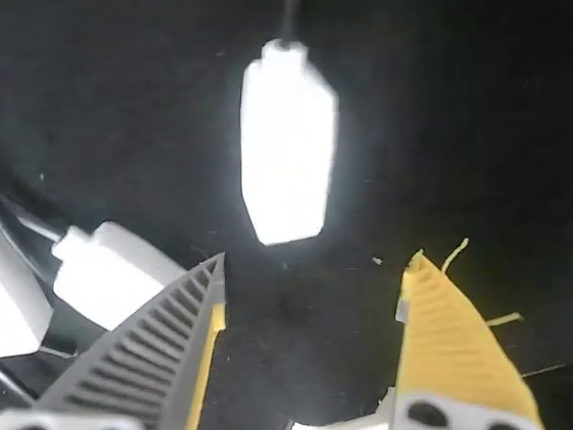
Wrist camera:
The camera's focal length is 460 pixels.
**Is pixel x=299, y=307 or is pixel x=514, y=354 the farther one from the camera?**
pixel x=514, y=354

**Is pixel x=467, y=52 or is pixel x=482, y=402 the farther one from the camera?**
pixel x=467, y=52

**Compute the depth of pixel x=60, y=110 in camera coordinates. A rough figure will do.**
5 inches

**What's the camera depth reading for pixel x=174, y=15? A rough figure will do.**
5 inches

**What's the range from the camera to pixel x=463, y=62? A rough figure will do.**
6 inches

